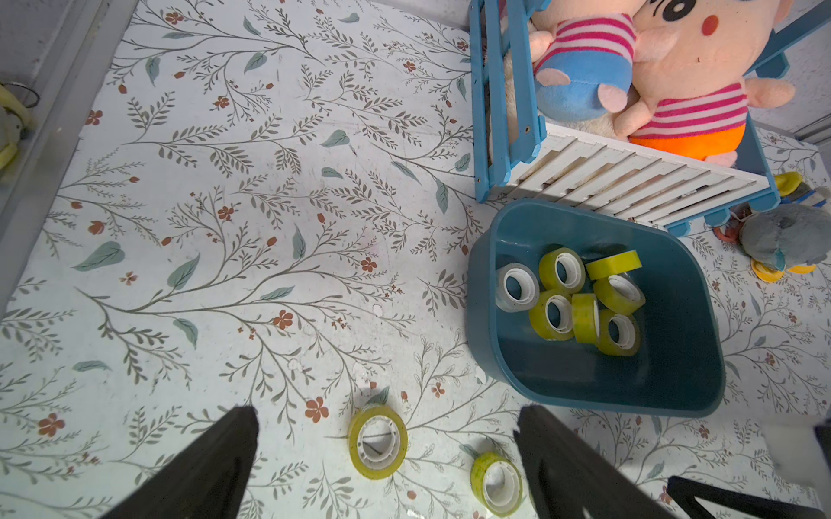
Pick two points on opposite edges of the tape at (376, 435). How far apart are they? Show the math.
Physical span ≈ 4.8 cm
Opposite edges: (348, 442), (407, 442)
Span in the image = 407 - 348 = 59 px
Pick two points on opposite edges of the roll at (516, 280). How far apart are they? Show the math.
Physical span ≈ 4.7 cm
Opposite edges: (516, 263), (517, 311)
Span in the image = √((517 - 516)² + (311 - 263)²) = 48 px
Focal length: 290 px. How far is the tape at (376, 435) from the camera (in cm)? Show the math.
Depth = focal length · physical span / span in the image = 290 · 4.8 / 59 = 23.6 cm
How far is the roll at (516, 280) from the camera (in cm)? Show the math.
Depth = focal length · physical span / span in the image = 290 · 4.7 / 48 = 28.4 cm
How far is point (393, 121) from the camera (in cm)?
33.0
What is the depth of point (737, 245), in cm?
40.6
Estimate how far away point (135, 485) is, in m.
0.202
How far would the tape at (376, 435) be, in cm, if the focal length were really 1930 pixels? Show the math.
Depth = focal length · physical span / span in the image = 1930 · 4.8 / 59 = 157.0 cm
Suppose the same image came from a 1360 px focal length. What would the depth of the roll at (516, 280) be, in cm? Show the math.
Depth = focal length · physical span / span in the image = 1360 · 4.7 / 48 = 133.2 cm
